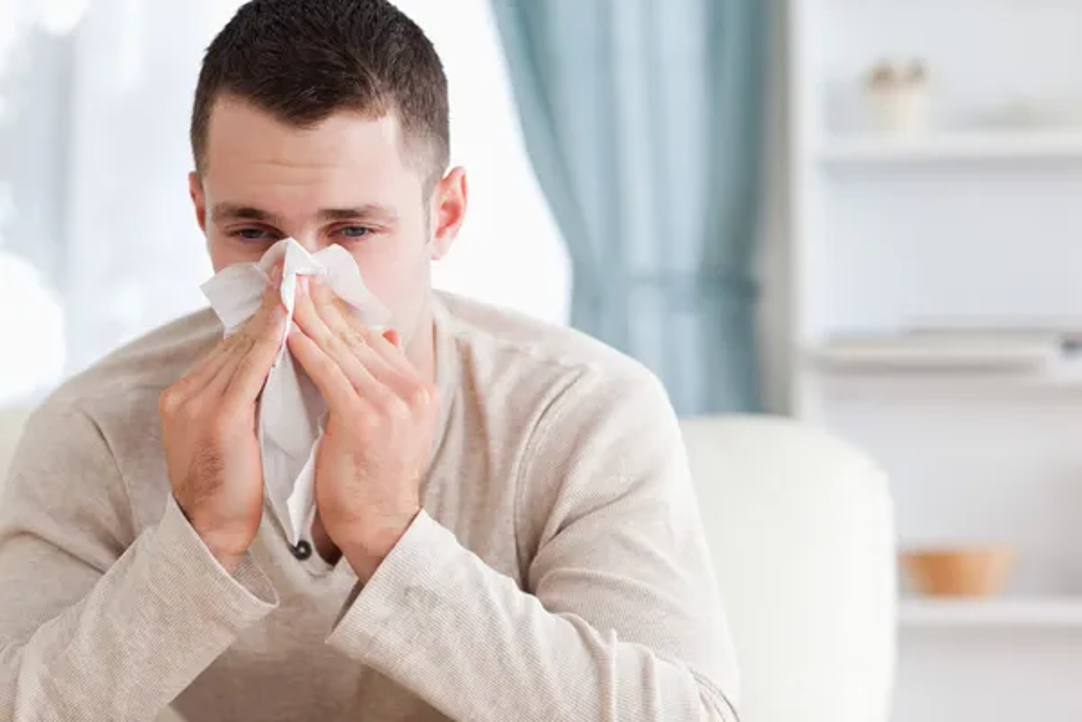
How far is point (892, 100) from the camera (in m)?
3.25
